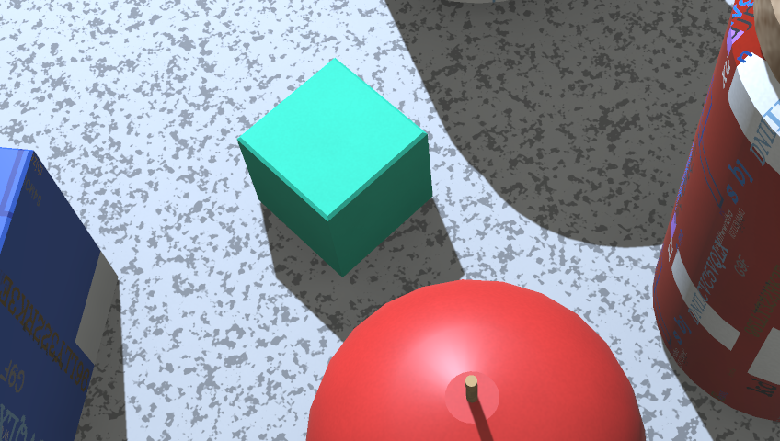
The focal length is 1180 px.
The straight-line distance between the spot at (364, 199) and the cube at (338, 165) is 0.012 m.
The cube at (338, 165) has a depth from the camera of 0.322 m.
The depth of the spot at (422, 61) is 0.382 m.
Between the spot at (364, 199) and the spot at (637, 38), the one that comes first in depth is the spot at (364, 199).
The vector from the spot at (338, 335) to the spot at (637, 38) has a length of 0.138 m.
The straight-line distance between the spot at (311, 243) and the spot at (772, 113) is 0.164 m.
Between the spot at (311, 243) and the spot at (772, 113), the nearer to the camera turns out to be the spot at (772, 113).
